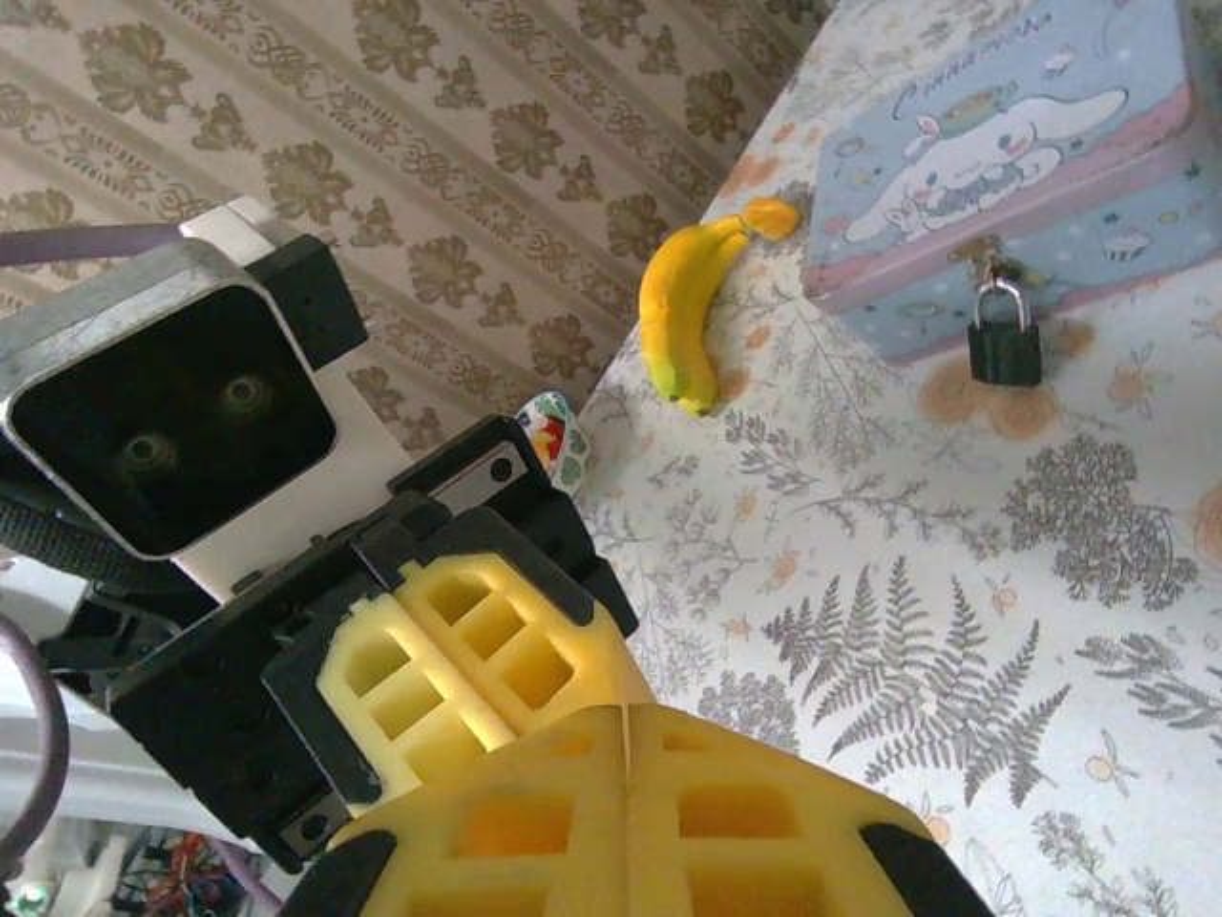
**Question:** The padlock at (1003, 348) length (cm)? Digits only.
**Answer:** 4.9

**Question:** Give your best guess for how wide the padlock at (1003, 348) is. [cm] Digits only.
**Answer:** 3.0

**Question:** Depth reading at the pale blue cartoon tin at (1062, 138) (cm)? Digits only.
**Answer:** 30.5

